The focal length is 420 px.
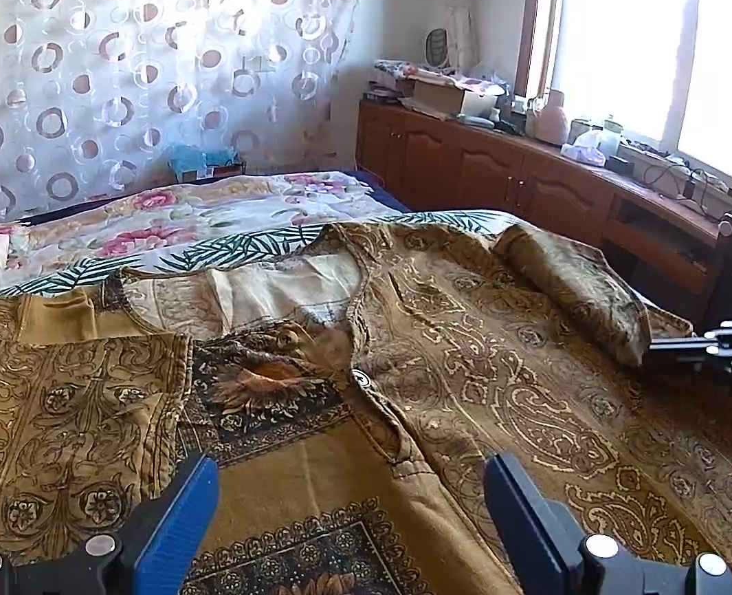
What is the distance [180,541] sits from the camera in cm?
7.4

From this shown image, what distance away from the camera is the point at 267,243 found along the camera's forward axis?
0.352 meters

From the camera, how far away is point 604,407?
21.8 centimetres

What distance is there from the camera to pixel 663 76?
1.222 m

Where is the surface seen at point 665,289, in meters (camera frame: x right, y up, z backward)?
(0.908, 0.054, -1.057)

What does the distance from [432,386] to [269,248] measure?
194 millimetres

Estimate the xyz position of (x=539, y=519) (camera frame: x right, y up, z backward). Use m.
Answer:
(0.037, -0.045, -0.074)

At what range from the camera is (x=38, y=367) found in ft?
0.617

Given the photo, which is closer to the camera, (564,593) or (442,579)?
(564,593)

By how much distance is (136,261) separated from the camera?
0.310 meters

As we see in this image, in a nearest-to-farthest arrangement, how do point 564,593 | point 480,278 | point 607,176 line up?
point 564,593 < point 480,278 < point 607,176

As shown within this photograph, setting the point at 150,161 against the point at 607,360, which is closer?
the point at 607,360

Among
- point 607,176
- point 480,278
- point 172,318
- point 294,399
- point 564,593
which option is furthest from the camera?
point 607,176

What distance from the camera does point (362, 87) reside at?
6.927ft

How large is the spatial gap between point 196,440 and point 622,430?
226 mm

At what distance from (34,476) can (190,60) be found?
199.5cm

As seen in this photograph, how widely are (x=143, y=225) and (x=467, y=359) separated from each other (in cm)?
108.2

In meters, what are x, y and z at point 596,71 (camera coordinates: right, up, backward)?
(1.008, 1.032, -1.482)

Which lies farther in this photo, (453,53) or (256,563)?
(453,53)

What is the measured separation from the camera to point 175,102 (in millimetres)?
1672

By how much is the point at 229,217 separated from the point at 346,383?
103.1 cm

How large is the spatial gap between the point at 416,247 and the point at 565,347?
0.508 ft

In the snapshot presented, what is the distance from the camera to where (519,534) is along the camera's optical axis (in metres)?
0.077
